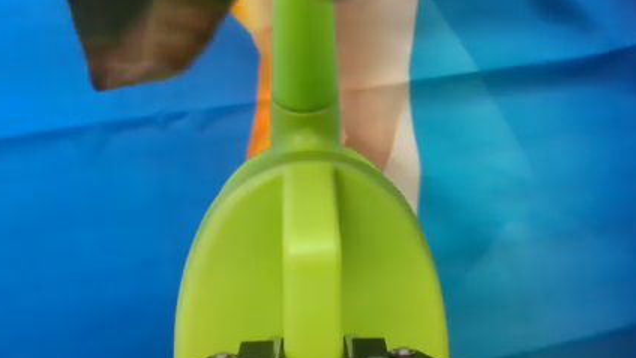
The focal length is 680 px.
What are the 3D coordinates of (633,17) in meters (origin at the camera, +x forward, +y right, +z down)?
(0.545, 0.255, -0.131)

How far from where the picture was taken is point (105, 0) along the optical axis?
8.26 inches

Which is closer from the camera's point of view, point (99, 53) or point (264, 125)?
point (99, 53)

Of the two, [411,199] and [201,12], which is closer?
[201,12]

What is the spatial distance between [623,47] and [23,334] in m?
0.51

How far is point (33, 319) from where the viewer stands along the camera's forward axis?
0.50 m

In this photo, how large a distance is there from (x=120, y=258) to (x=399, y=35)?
27.1 centimetres

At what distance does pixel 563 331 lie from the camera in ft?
1.77

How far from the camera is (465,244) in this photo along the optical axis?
53.2 cm

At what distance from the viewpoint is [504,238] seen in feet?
1.76

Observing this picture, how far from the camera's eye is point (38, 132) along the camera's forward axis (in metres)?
0.50

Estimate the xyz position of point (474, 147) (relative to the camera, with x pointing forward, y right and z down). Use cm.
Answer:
(53.2, 12.4, -2.5)

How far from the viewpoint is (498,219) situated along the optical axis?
0.54 m

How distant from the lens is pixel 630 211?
0.55 metres

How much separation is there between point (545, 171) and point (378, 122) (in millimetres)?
140

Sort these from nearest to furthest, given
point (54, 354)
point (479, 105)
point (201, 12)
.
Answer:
point (201, 12) < point (54, 354) < point (479, 105)

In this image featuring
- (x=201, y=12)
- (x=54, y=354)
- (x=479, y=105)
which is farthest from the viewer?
(x=479, y=105)

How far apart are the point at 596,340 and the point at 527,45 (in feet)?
0.79

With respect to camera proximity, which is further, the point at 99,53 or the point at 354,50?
the point at 354,50

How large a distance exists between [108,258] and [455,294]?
0.867 feet

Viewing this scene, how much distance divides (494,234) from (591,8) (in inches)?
7.81

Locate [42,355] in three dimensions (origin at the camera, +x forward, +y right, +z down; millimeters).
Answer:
(496, -198, 127)

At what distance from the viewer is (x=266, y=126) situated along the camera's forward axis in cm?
51.5
